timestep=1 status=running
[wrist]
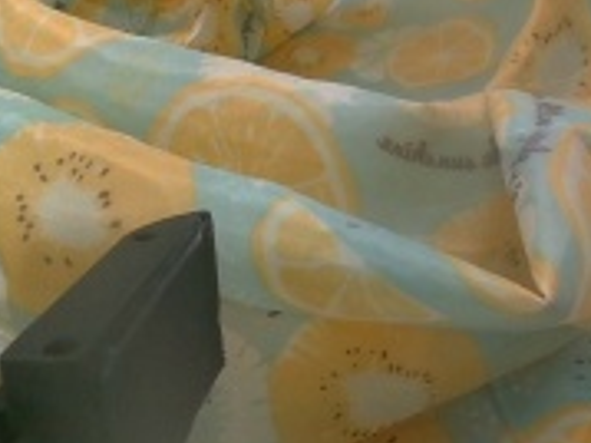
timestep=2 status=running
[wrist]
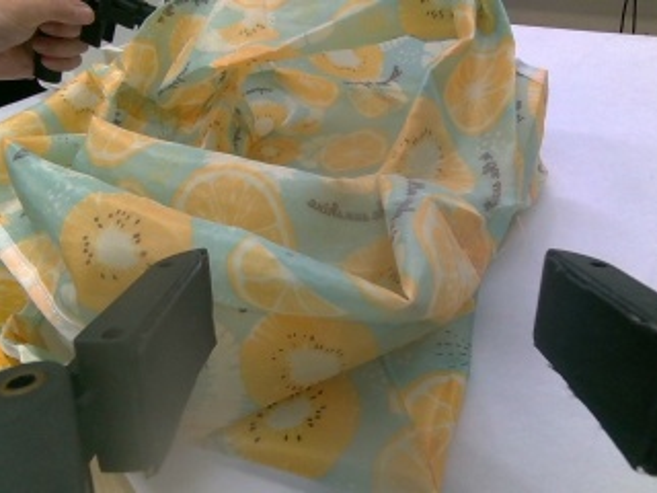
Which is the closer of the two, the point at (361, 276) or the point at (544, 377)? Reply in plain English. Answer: I'd say the point at (361, 276).
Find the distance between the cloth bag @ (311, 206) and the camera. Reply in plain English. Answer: Estimated at 5.6 inches.
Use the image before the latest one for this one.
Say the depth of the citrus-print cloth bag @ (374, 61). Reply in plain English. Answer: Roughly 11.7 inches from the viewpoint.
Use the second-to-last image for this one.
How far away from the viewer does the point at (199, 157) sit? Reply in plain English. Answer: The point at (199, 157) sits about 6.2 inches away.
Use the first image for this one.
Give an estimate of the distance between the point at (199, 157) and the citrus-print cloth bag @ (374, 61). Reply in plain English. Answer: Best guess: 6.3 inches.
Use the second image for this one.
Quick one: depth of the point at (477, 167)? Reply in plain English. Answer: Looks like 6.7 inches.
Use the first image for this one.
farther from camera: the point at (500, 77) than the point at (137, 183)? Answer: Yes
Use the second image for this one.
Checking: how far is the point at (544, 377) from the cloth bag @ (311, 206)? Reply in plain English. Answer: Around 4.5 inches.
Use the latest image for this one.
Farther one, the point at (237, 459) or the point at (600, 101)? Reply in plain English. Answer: The point at (600, 101), by depth.
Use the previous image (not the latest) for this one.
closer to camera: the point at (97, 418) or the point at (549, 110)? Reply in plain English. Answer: Pretty sure it's the point at (97, 418).
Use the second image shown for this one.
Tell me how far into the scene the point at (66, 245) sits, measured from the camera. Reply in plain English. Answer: About 5.6 inches.
